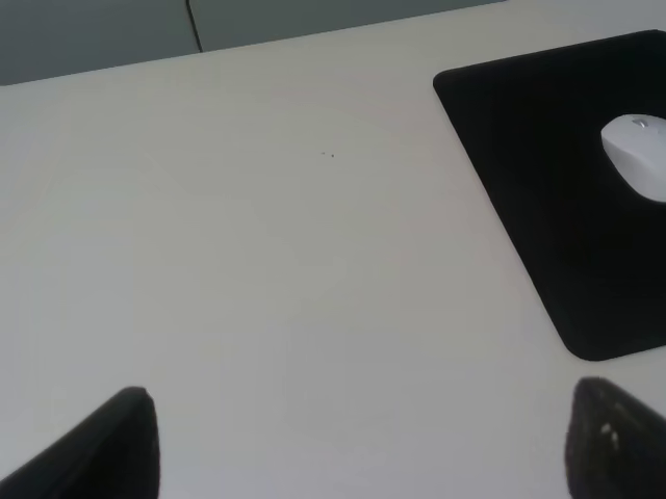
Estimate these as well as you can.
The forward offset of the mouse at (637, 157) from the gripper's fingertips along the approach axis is 14.6in.
